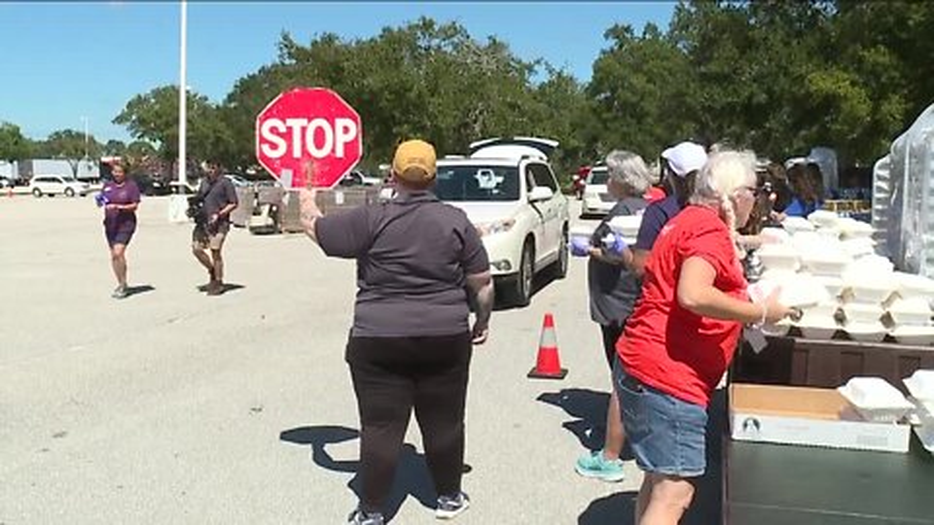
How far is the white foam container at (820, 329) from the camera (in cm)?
452.0
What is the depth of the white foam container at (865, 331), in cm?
448.4
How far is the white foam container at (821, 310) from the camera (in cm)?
453.9
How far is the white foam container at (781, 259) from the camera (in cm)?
483.2
